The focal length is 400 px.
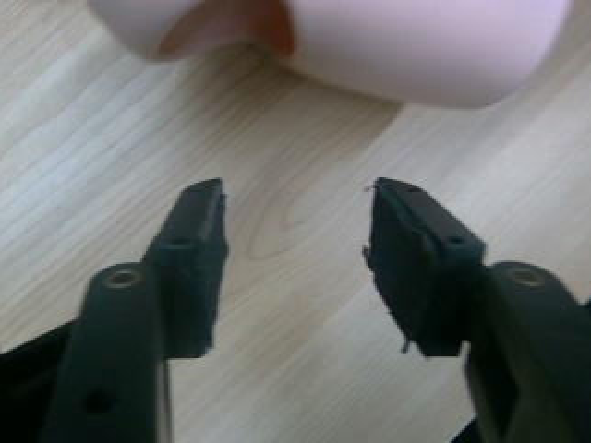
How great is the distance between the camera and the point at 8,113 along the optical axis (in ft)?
0.57

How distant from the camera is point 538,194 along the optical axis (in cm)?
20.1

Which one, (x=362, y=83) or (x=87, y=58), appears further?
(x=87, y=58)

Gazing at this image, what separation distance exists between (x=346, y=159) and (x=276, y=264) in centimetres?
6.0

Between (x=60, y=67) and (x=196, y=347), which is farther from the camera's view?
(x=60, y=67)

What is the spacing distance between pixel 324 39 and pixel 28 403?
12.2 centimetres

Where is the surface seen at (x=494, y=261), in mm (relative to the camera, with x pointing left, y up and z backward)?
(-95, -19, -197)

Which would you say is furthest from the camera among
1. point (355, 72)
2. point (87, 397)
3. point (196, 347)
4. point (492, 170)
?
point (492, 170)

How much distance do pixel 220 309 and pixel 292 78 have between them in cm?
11.4

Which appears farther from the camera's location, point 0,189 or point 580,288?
point 580,288

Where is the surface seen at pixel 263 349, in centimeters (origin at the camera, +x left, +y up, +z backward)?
(1.5, -5.9, -18.4)

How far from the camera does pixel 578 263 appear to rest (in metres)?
0.20

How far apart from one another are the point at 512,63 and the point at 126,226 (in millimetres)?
167

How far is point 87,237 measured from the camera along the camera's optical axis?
0.18 meters

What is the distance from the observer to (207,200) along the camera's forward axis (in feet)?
0.33

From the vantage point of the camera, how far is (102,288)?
0.232 feet

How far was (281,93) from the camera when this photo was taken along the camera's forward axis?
0.19 metres

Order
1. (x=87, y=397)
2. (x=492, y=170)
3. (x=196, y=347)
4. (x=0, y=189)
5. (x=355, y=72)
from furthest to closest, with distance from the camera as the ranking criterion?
(x=492, y=170), (x=0, y=189), (x=355, y=72), (x=196, y=347), (x=87, y=397)

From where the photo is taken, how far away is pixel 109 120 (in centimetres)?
18.0

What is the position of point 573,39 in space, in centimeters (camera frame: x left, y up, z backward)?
(-13.8, 9.0, -20.6)

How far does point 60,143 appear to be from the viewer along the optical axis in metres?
0.18

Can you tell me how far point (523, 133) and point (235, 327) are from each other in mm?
168

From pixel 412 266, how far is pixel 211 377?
12.9cm
